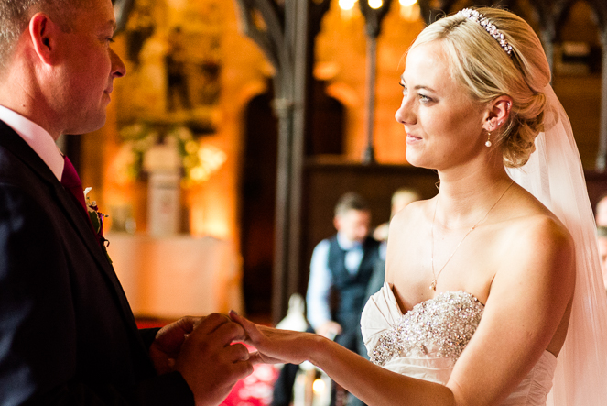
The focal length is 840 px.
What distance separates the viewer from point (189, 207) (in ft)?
42.5

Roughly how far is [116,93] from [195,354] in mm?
11561

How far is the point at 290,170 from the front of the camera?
286 inches

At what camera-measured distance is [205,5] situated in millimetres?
13151

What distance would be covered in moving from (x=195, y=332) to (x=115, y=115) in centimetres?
1165

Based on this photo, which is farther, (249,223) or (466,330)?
(249,223)

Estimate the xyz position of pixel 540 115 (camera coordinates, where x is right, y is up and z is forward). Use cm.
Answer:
(56, 20, 200)

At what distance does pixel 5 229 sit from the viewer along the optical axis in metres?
1.27

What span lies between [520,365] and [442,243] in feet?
1.34

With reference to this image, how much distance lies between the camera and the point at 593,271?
2.15m

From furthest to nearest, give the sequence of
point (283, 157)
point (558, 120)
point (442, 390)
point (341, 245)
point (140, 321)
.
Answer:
1. point (140, 321)
2. point (283, 157)
3. point (341, 245)
4. point (558, 120)
5. point (442, 390)

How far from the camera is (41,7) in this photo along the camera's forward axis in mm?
1441

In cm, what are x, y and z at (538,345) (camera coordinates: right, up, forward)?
(48, -29, 172)

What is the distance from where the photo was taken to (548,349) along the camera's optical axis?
1880 mm

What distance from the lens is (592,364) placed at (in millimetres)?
2131

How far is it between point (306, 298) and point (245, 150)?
6.55 metres

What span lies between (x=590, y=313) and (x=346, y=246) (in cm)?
404

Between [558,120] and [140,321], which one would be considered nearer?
[558,120]

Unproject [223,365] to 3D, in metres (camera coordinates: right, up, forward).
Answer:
(-0.15, -0.30, 1.56)

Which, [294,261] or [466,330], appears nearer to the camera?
[466,330]

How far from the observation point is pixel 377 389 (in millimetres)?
1641

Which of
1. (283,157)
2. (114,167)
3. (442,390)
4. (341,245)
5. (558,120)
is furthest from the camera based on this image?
(114,167)

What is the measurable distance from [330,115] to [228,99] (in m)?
1.68
